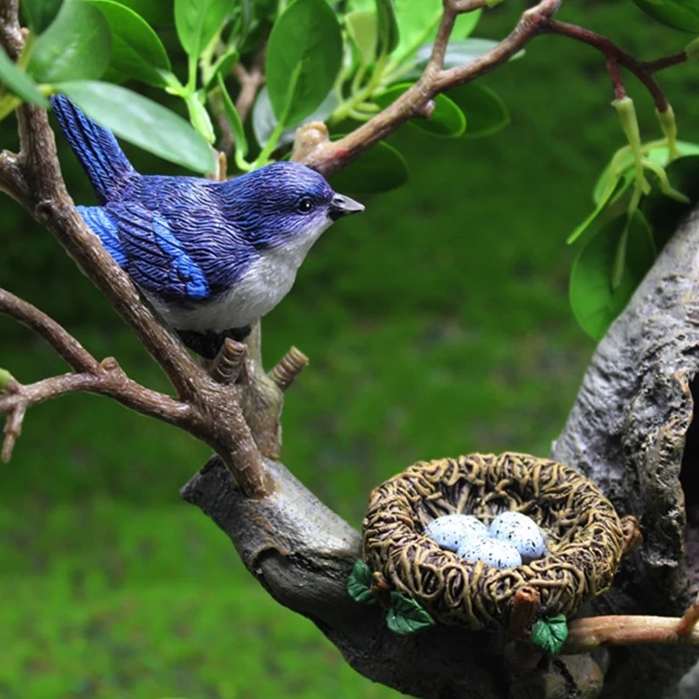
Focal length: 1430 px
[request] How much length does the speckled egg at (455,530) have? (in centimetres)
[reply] approx. 1.9 cm
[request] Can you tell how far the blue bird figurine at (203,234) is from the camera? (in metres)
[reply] approx. 0.423 m
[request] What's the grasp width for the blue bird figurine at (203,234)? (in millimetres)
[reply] approx. 45 mm
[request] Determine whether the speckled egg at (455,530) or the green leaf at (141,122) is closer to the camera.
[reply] the green leaf
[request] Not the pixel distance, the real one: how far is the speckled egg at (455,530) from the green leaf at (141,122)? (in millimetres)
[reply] approx. 171 mm
